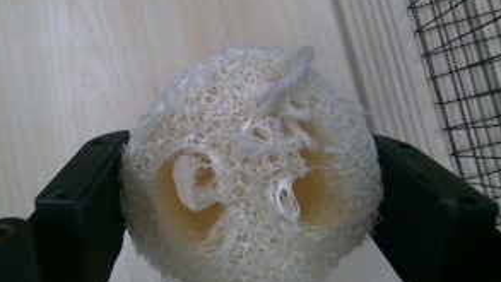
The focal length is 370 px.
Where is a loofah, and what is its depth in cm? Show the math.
Location: (252, 185)
Opposite edges: (151, 262), (342, 99)
Size in pixels = √((342 - 151)² + (262 - 99)²) = 251 px
True size ≈ 5.2 cm
Distance = focal length × true size / size in pixels = 370 × 5.2 / 251 = 7.7 cm
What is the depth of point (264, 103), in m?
0.070
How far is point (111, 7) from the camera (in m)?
0.207
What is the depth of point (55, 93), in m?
0.205
